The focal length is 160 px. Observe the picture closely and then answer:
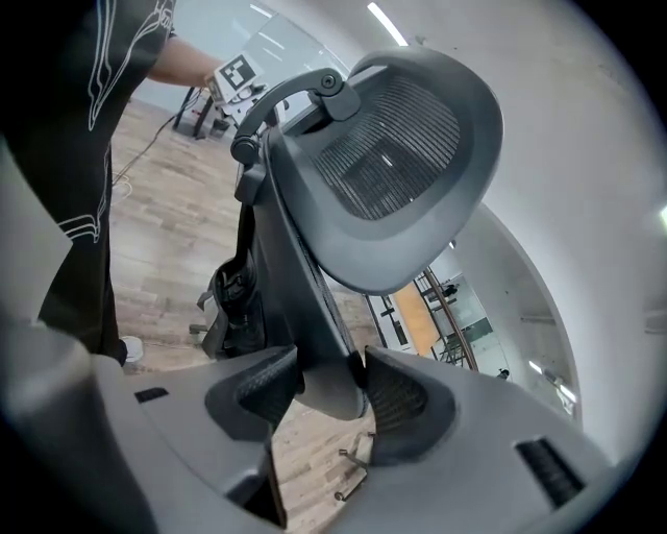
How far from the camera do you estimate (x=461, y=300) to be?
19.687 ft

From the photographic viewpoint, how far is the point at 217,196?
52.75 inches

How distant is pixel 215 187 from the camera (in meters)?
1.377

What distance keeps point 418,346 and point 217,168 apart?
2823 mm

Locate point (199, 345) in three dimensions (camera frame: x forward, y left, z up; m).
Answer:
(0.696, 0.786, -0.458)

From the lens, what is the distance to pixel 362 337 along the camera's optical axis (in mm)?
1799

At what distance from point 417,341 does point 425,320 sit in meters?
0.591

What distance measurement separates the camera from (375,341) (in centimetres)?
194.6

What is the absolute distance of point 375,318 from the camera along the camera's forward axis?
2.242 meters

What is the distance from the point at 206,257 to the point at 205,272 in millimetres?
138

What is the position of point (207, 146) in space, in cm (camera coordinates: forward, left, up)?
(159.0, 185.2, 177.8)

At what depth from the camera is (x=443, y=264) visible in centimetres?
654.4

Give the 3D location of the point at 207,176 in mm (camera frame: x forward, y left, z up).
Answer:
(1356, 1434, 1032)

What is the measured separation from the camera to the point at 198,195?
3.817ft

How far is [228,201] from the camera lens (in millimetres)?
1427

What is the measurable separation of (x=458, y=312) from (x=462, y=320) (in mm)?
432
